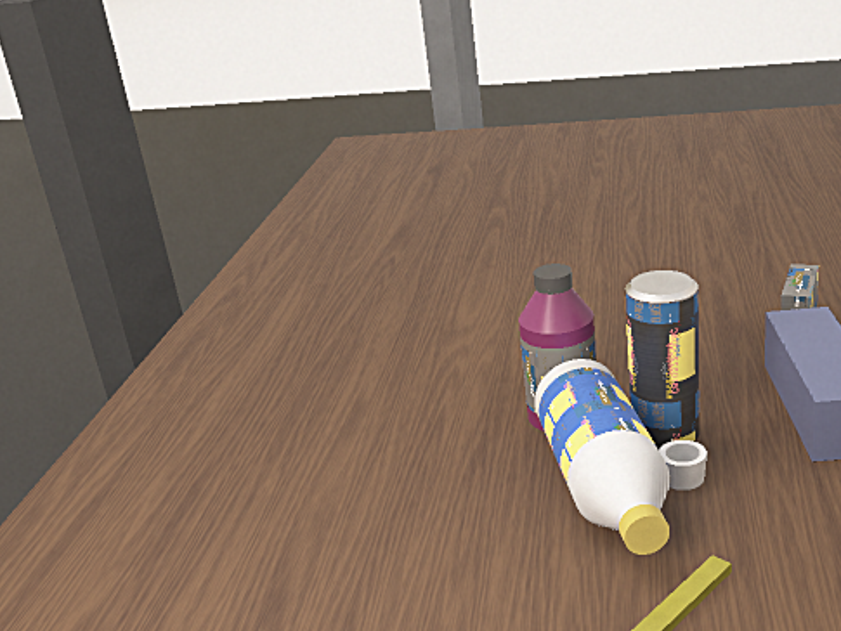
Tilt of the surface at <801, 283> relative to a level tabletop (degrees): 0
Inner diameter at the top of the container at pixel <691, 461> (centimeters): 2.5
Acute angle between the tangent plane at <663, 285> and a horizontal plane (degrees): 0
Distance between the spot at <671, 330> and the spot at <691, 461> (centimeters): 9.6
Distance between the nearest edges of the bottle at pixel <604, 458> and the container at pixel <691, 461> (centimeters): 0.8
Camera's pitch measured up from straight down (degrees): 65
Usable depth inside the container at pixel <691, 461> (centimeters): 1.7
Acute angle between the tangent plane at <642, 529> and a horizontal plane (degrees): 89
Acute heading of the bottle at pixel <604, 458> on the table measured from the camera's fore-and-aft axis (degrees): 3
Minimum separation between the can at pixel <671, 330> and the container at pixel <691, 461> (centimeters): 1.5
